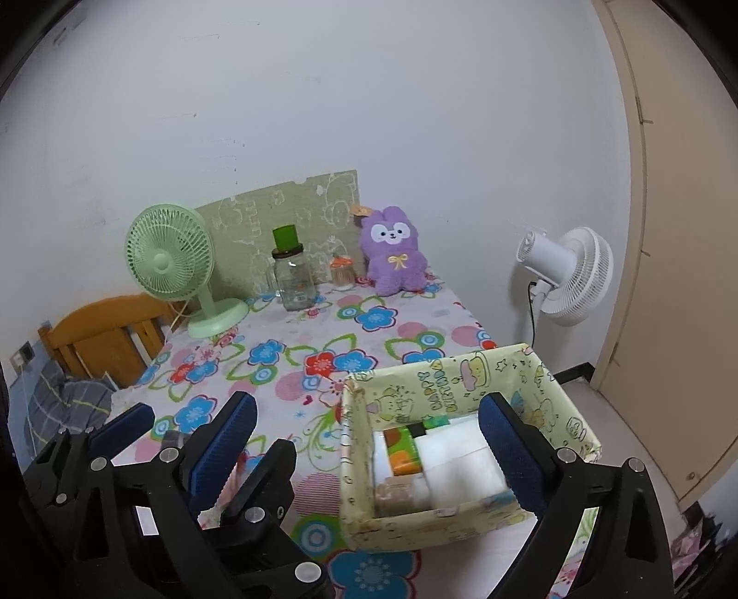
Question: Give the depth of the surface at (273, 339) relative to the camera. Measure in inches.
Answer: 21.2 in or so.

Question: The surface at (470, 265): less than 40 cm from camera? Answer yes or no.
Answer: no

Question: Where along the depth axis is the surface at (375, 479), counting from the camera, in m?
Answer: That's 0.253 m.

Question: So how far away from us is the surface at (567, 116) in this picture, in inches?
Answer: Roughly 22.2 in from the viewpoint.

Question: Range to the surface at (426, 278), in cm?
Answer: About 68.3 cm from the camera.

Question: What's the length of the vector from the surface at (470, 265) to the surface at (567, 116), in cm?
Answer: Somewhere around 63.9 cm.

